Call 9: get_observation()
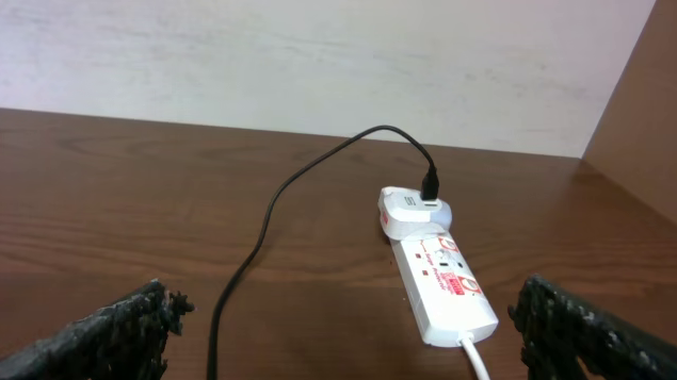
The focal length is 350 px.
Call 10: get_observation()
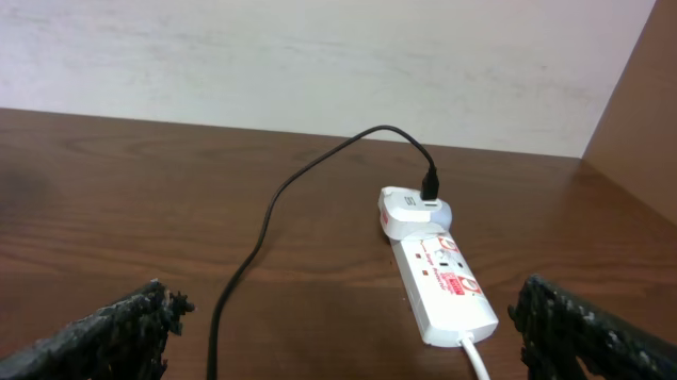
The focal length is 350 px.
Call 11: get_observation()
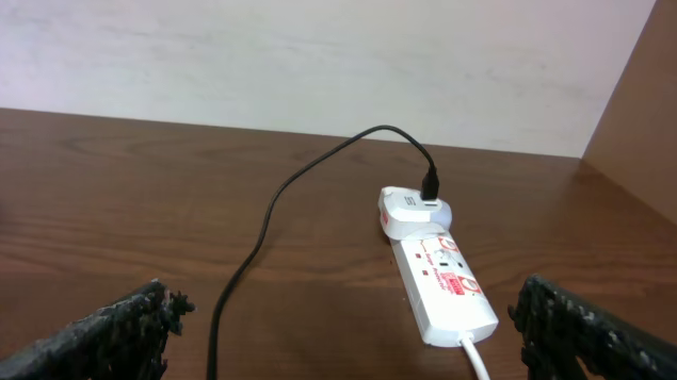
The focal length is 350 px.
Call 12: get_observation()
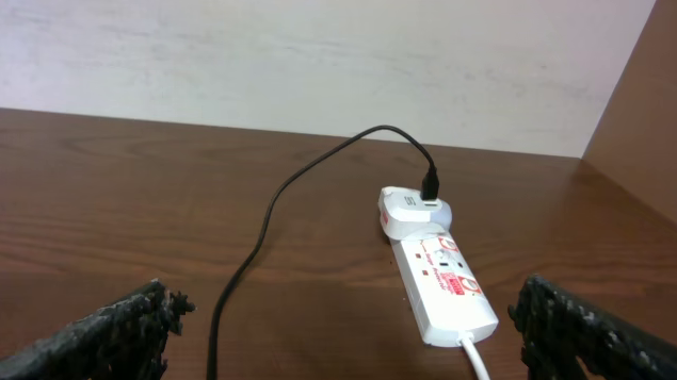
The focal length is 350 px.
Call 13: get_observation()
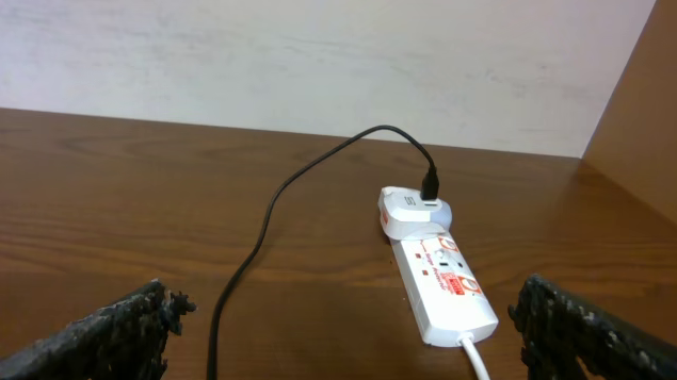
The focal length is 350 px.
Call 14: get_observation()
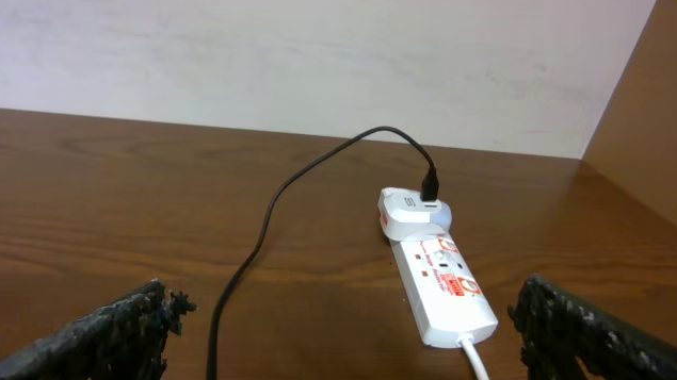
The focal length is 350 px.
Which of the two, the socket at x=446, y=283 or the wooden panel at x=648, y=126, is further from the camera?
The wooden panel.

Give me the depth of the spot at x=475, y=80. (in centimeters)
59.1 cm.

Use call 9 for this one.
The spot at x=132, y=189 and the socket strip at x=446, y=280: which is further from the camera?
The spot at x=132, y=189.

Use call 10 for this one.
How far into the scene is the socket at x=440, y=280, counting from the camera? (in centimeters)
31.0 cm.

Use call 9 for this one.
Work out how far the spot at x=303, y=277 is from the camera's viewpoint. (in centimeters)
32.6 cm.

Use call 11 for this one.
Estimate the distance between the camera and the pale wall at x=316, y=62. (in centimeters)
55.6 cm.

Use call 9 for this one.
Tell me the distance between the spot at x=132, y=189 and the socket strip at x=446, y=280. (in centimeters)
36.7 cm.

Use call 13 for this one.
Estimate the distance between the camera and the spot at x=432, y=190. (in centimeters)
35.8 cm.

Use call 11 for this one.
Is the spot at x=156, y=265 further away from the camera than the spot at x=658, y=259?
No.

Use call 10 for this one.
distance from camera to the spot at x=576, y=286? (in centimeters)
36.7 cm.

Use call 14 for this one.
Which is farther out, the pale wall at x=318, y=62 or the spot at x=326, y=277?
The pale wall at x=318, y=62.

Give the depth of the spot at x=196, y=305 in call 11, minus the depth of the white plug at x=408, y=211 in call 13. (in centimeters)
-6.3 cm.

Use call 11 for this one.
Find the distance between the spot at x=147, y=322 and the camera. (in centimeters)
8.2 cm.

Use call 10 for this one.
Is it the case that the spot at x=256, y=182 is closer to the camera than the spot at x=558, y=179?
Yes.

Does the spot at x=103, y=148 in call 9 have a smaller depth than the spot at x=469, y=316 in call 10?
No.

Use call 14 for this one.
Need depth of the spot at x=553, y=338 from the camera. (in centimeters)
8.0 cm.

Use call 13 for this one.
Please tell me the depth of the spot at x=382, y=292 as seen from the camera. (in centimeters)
32.3 cm.

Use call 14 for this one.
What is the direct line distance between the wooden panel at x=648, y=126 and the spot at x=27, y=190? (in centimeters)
86.0 cm.

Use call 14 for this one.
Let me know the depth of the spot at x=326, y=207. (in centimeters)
43.0 cm.

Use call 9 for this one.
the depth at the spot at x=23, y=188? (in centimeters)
38.5 cm.

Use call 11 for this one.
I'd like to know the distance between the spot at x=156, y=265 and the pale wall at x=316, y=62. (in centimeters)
39.0 cm.

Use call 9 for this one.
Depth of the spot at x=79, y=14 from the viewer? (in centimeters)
49.4 cm.

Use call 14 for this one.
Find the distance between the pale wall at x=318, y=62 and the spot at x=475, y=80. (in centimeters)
26.9 cm.

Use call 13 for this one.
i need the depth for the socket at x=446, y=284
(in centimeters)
30.5 cm.

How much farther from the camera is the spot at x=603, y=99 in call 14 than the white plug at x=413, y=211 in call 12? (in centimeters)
27.6 cm.

